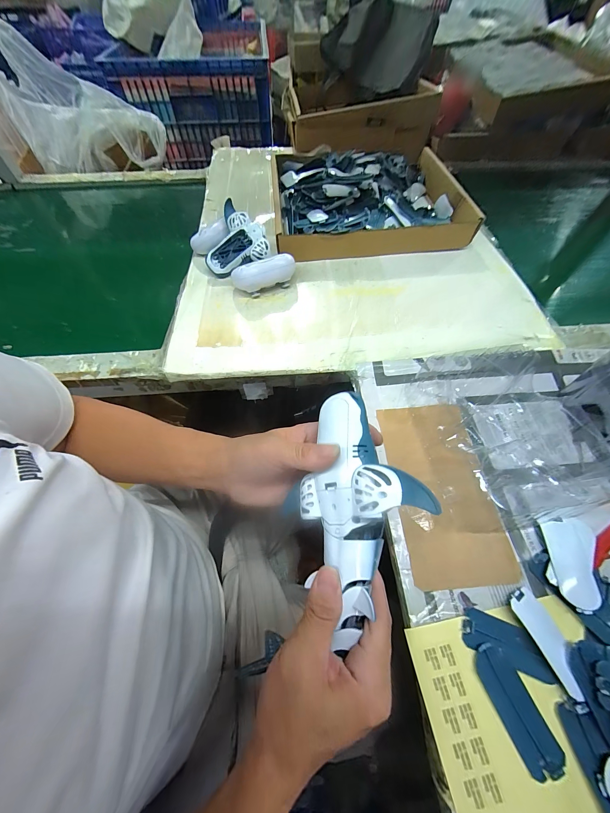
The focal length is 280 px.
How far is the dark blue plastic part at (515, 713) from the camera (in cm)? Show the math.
Endpoints: (482, 645), (556, 779)
Physical size ≈ 12.9 cm
Size in the image = sqrt((556 - 482)^2 + (779 - 645)^2) = 153 px
Depth = focal length * physical size / size in the image = 280 * 12.9 / 153 = 23.6 cm
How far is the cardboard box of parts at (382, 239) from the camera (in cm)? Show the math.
Endpoints: (274, 225), (482, 213)
Physical size ≈ 45.4 cm
Size in the image = sqrt((482 - 274)^2 + (225 - 213)^2) = 208 px
Depth = focal length * physical size / size in the image = 280 * 45.4 / 208 = 61.1 cm
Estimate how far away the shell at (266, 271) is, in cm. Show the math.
Endpoints: (232, 284), (295, 264)
Physical size ≈ 11.5 cm
Size in the image = sqrt((295 - 232)^2 + (284 - 264)^2) = 66 px
Depth = focal length * physical size / size in the image = 280 * 11.5 / 66 = 48.8 cm
